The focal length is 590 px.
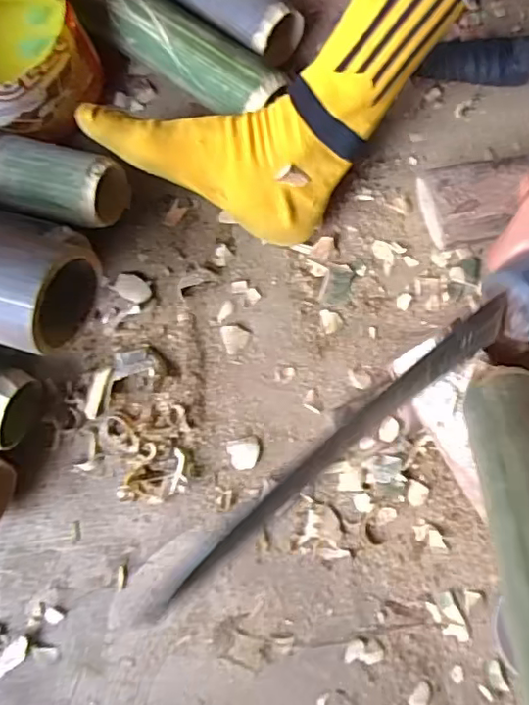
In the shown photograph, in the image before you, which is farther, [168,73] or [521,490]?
[168,73]

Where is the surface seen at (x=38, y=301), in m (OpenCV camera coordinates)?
(-0.145, -0.038, 0.409)

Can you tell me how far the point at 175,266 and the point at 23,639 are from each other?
29.8 centimetres

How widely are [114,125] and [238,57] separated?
122 millimetres

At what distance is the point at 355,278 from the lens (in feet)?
1.661

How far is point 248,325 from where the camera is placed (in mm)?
515

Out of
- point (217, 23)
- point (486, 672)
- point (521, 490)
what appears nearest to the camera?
point (521, 490)

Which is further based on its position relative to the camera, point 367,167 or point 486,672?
point 367,167

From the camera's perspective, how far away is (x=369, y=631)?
18.56 inches

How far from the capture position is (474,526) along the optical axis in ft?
1.535

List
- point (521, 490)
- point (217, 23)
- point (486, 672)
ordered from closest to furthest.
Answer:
point (521, 490) → point (486, 672) → point (217, 23)

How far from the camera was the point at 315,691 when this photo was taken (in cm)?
46.8

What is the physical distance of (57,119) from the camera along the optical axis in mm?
536

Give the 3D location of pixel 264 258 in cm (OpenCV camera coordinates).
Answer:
(0.2, -8.7, 52.4)

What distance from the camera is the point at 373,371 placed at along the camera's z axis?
19.49 inches

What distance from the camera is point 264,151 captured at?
1.527 ft

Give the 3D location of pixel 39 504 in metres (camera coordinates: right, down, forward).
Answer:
(-0.170, 0.112, 0.513)

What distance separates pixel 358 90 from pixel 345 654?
422mm

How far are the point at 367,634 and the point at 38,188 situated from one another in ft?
1.394

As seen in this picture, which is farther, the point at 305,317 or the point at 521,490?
the point at 305,317

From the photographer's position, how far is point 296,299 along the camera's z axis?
514 millimetres

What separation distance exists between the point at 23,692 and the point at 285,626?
19.0 cm
